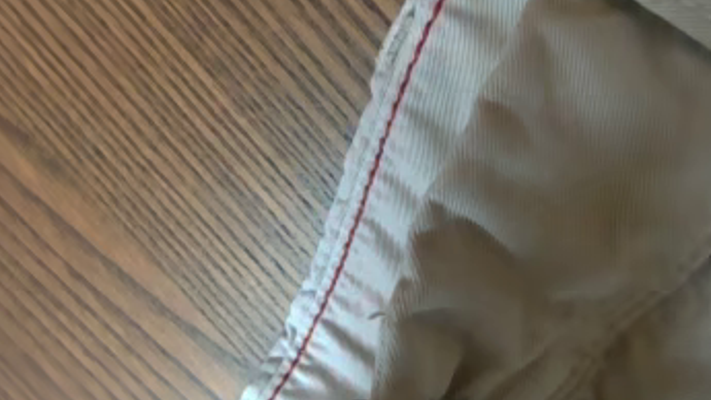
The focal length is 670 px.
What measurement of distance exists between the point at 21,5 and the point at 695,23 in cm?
13.8

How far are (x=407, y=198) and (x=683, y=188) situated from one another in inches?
1.94

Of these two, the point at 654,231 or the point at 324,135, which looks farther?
the point at 324,135

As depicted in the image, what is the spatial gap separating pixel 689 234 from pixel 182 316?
0.116m

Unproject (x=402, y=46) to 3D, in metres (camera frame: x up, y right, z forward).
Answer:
(0.028, 0.009, 0.120)

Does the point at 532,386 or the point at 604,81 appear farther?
the point at 532,386

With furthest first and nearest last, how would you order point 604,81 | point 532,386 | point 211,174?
point 211,174, point 532,386, point 604,81

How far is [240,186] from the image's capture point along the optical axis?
0.479 feet

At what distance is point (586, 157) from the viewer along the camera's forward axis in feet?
0.359

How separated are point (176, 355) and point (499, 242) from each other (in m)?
0.094

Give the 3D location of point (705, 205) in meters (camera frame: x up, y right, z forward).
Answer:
(-0.001, 0.057, 0.104)

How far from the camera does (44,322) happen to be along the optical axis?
188 mm

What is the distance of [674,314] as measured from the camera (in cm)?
11.2

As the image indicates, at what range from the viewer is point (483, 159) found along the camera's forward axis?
11.5 centimetres

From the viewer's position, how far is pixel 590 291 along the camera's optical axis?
0.381ft

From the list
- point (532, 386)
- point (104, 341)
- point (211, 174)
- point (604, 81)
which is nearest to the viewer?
point (604, 81)

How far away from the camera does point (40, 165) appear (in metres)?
0.168

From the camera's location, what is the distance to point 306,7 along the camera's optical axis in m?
0.126

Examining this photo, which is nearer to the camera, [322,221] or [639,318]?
[639,318]

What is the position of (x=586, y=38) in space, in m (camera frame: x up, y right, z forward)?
(0.026, 0.037, 0.104)

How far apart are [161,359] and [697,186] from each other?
133mm

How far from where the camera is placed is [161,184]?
15.5cm
